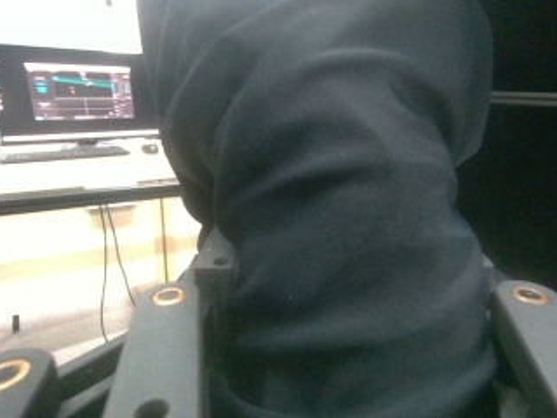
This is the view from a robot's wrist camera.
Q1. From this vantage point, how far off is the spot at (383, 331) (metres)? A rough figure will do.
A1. 0.06 m.

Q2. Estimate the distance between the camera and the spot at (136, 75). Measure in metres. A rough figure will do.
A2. 1.55 m.

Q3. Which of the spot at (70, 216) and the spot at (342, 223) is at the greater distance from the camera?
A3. The spot at (70, 216).

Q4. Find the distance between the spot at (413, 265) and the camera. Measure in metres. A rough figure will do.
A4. 0.07 m.

